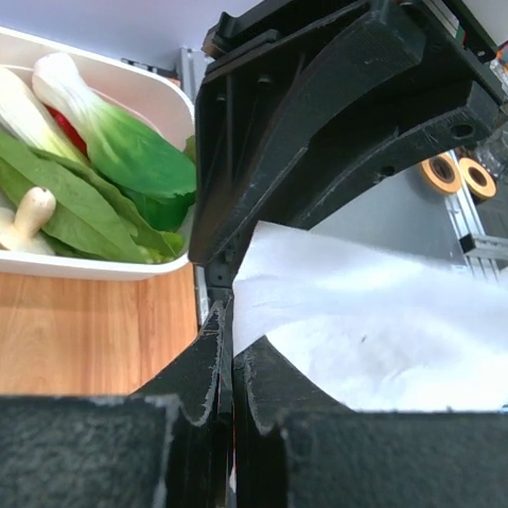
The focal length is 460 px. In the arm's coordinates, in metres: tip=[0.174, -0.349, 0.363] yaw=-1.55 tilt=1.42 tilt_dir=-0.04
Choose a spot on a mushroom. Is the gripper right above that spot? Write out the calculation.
Mushroom: pixel (14, 227)
Spot straight below the gripper: (92, 445)
Offset right in the picture ≈ -0.111 m
Offset up in the picture ≈ 0.184 m
Picture right, in the arm's axes = (cos(yaw), sin(yaw)) = (cos(-1.55), sin(-1.55)) = (0.021, -1.000)
Picture up, in the arm's axes = (-sin(yaw), cos(yaw)) = (1.000, 0.021)
Move = offset right × picture right + offset up × picture up = -0.111 × (0.021, -1.000) + 0.184 × (1.000, 0.021) = (0.182, 0.115) m
Goal = tip + move = (0.174, -0.349) + (0.182, 0.115) = (0.356, -0.234) m
Distance to move = √(0.182² + 0.115²) = 0.215 m
Lined up (within 0.02 m)? 0.215 ≥ 0.02, so no
